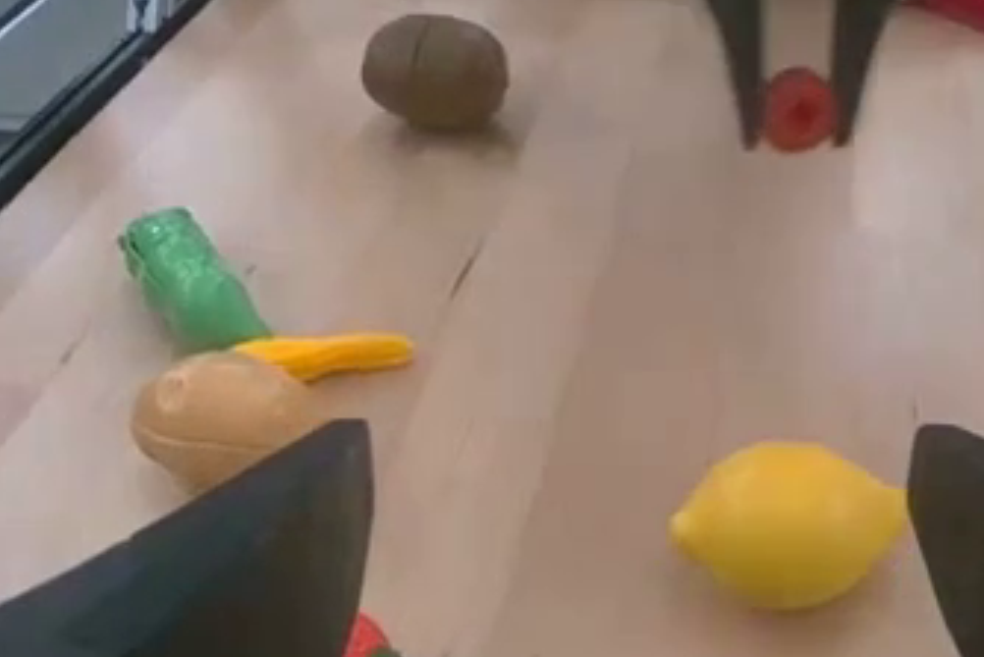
The z-distance from the camera to the yellow lemon at (x=788, y=522) is 0.238 m.
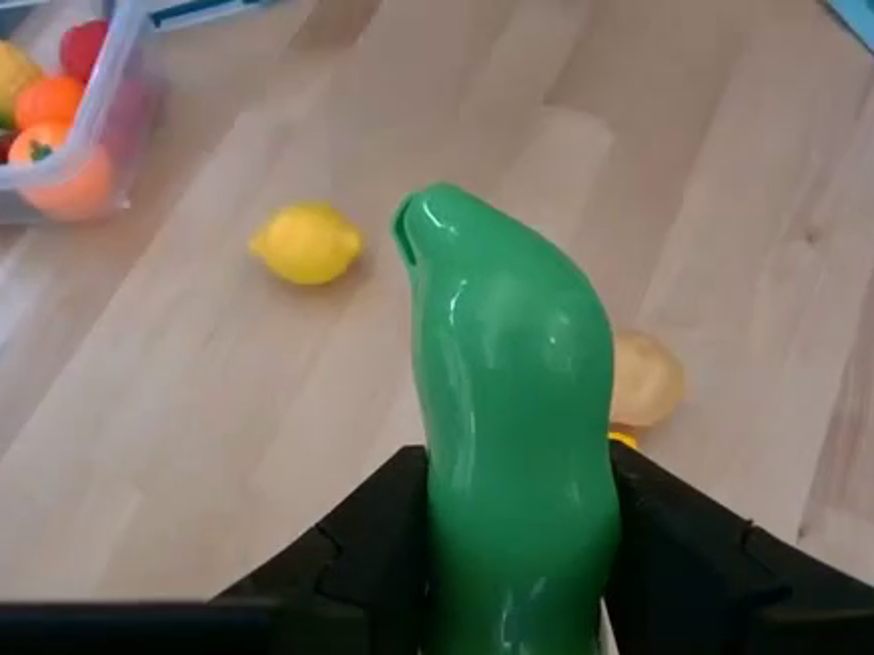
The z-distance from the camera to the lemon at (x=303, y=243) is 0.329 m.
